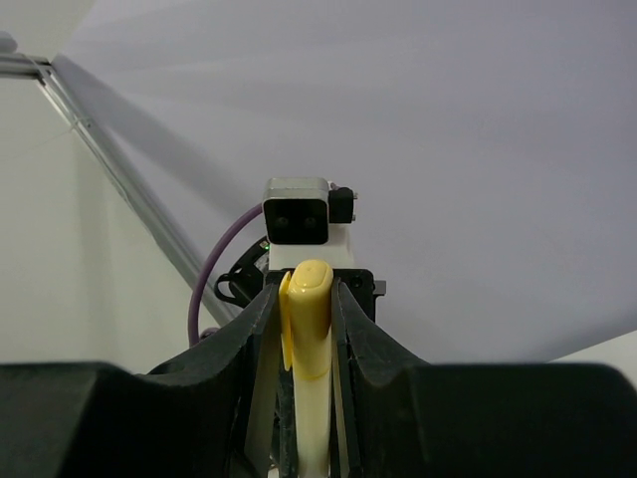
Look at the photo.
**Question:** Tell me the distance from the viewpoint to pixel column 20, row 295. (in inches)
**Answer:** approx. 34.7 in

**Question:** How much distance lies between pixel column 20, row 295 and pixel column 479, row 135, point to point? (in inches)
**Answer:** approx. 39.4 in

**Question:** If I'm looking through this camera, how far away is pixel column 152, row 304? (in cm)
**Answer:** approx. 86.5 cm

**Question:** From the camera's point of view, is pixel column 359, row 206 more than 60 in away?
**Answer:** no

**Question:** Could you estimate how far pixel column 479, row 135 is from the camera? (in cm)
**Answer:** approx. 56.2 cm

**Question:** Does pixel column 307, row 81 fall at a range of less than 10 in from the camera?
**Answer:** no

